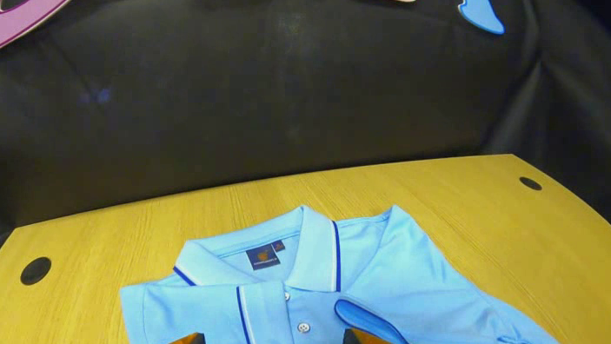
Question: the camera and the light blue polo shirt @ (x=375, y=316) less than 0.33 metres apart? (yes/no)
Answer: Yes

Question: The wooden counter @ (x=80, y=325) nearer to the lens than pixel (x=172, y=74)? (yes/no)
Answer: Yes

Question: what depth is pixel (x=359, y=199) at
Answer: 0.374 metres

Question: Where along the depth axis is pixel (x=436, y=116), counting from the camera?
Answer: 0.469 metres

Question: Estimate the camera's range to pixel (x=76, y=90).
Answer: 0.245 metres

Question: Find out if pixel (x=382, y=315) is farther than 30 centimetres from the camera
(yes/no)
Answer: No

